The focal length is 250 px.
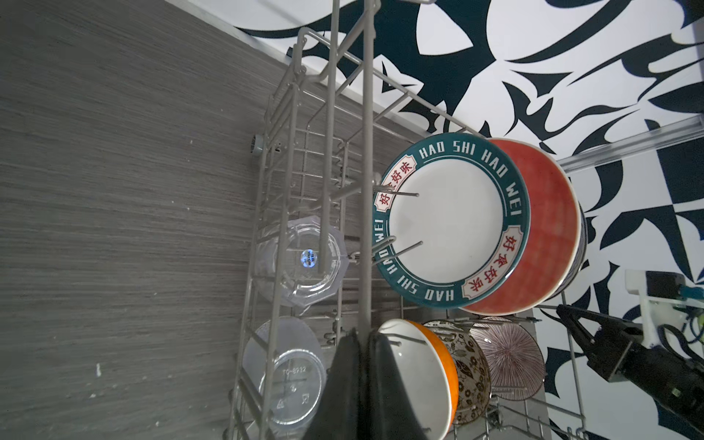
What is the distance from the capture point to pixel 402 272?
1.017 ft

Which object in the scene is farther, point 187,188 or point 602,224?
point 602,224

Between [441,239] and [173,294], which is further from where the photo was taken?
[441,239]

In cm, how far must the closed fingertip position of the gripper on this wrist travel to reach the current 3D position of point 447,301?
20.8

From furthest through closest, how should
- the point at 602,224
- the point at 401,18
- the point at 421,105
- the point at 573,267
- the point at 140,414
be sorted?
the point at 602,224 > the point at 421,105 > the point at 401,18 > the point at 573,267 > the point at 140,414

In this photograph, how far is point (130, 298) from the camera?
228 millimetres

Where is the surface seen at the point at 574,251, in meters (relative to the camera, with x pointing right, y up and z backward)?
(0.223, -0.038, -0.255)

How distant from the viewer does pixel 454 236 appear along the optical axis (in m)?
0.294

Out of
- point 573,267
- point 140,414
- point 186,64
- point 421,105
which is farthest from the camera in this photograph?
point 421,105

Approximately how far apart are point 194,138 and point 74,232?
132mm

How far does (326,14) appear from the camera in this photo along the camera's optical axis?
1.113 ft

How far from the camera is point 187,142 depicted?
0.912ft

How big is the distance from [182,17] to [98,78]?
0.407ft

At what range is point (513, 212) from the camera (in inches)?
10.20

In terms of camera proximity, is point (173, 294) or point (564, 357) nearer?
point (173, 294)

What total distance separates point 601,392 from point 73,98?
106.3 centimetres

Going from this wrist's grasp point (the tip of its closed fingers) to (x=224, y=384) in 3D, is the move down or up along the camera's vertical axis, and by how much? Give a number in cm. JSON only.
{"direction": "down", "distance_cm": 11.8}

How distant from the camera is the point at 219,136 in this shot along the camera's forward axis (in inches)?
11.81

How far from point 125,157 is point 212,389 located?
23.4 cm

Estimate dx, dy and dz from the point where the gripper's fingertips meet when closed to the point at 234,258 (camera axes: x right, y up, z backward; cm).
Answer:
(-14.4, 0.0, -18.8)

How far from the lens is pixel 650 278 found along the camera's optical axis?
32.1cm

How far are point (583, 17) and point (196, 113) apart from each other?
543 millimetres

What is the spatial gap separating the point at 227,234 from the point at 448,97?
458 millimetres

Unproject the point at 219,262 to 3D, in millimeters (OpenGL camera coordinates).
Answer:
(-155, -53, -274)

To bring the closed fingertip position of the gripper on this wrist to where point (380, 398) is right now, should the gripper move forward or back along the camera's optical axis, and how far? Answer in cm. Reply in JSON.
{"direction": "back", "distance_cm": 3.7}

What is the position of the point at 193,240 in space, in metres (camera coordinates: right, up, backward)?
(-0.178, -0.029, -0.264)

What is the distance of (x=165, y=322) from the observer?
23.9 cm
